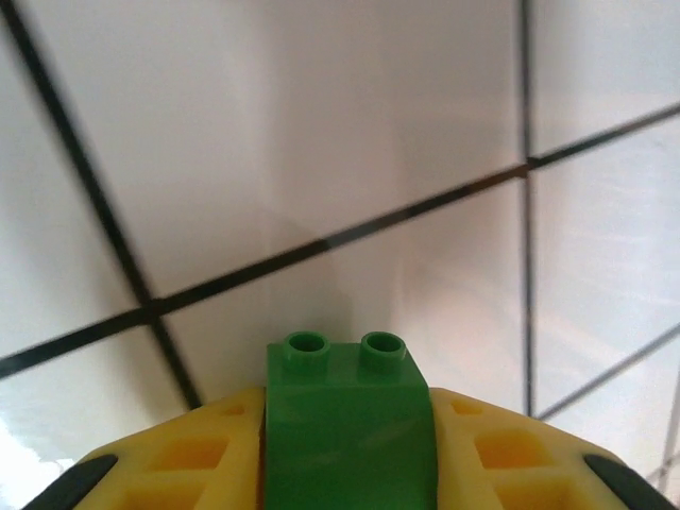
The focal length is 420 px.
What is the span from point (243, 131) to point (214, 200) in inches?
0.57

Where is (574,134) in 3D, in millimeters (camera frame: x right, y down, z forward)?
(67, -35, 118)

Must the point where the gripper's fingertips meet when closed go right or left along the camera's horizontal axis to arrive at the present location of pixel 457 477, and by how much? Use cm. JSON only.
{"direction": "right", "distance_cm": 1.8}

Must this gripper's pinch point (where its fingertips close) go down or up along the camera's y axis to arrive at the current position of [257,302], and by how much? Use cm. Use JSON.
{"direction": "up", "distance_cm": 2.4}

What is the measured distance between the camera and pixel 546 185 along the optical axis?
0.393 feet

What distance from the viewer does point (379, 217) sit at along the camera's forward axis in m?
0.10

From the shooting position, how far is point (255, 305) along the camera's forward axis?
92 mm

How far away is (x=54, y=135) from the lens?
6.7cm

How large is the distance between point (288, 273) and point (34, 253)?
0.05 m

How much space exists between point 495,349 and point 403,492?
0.07 meters

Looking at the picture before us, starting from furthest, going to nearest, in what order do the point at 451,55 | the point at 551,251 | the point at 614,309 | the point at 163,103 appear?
1. the point at 614,309
2. the point at 551,251
3. the point at 451,55
4. the point at 163,103

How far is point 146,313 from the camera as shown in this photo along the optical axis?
8.2 cm

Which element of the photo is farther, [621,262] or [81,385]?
[621,262]

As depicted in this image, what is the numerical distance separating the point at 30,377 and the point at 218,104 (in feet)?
0.20

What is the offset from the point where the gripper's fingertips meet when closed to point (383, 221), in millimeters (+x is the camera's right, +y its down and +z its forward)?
(9, -43, 6)

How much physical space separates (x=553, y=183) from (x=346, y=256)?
0.221 feet

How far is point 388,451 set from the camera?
79mm

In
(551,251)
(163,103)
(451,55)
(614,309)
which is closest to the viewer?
(163,103)

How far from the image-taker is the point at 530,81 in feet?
0.34

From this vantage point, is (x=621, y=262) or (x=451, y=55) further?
(x=621, y=262)

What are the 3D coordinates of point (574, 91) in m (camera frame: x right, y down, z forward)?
(0.064, -0.045, 0.113)

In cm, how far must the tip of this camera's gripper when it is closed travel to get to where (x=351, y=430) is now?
1.6

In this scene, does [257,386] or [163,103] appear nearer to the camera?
[163,103]

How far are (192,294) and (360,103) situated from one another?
0.05m

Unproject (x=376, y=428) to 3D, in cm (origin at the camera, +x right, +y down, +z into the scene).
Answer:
(0.7, 3.2, 7.9)

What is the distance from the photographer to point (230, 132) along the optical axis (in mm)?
79

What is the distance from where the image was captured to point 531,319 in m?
0.14
